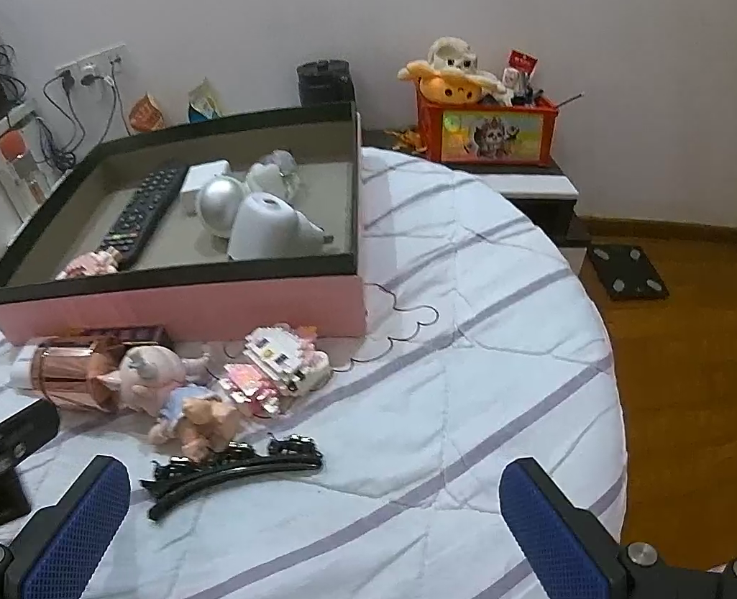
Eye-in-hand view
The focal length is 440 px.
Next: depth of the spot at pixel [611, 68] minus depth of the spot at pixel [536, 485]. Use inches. about 37.6 inches
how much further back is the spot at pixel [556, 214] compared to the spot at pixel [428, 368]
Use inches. about 29.9 inches
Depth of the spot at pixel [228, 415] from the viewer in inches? about 8.1 inches
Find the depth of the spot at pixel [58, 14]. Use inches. about 32.5 inches
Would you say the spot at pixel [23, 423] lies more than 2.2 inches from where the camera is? yes
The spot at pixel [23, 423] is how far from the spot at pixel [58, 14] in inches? about 51.9 inches
